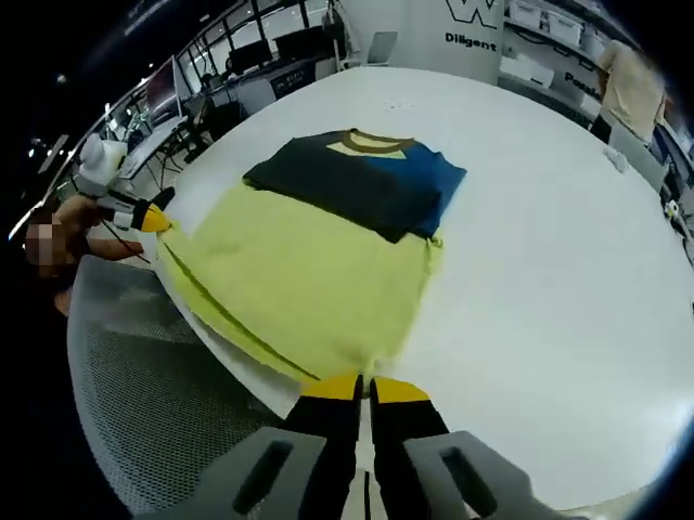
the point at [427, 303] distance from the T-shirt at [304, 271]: 13 cm
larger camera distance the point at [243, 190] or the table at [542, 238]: the point at [243, 190]
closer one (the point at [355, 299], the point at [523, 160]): the point at [355, 299]
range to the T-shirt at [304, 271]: 24 cm
